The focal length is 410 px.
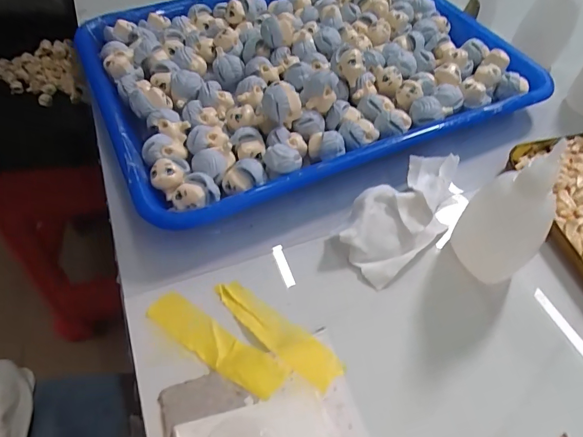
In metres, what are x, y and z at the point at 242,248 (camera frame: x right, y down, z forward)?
(-0.031, 0.019, 0.256)

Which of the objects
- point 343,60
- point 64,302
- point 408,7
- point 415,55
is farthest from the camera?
point 64,302

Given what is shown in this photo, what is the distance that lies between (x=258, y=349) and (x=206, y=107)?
0.567ft

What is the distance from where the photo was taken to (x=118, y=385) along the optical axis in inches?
13.75

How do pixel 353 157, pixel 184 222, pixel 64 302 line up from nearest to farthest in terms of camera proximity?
pixel 184 222
pixel 353 157
pixel 64 302

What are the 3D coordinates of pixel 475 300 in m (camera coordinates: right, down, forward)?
(0.108, 0.048, 0.235)

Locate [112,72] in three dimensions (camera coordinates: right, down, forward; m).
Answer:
(-0.138, -0.113, 0.324)

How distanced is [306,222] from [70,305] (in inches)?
33.02

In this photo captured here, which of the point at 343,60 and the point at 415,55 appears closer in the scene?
the point at 343,60

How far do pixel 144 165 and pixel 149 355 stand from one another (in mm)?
119

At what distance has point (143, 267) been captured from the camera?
0.243m

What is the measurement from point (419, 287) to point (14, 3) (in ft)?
3.115

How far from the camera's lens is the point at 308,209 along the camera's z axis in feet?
0.893

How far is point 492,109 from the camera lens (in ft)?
0.988

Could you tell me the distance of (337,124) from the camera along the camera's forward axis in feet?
0.954

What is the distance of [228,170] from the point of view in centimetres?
26.1

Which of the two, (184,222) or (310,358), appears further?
(184,222)

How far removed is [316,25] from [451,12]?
0.467 ft

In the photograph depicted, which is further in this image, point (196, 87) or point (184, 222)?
point (196, 87)

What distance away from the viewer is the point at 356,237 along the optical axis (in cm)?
24.3

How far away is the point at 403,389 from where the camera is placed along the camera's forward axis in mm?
207

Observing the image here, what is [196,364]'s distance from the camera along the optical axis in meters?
0.210

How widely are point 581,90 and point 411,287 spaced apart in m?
0.244
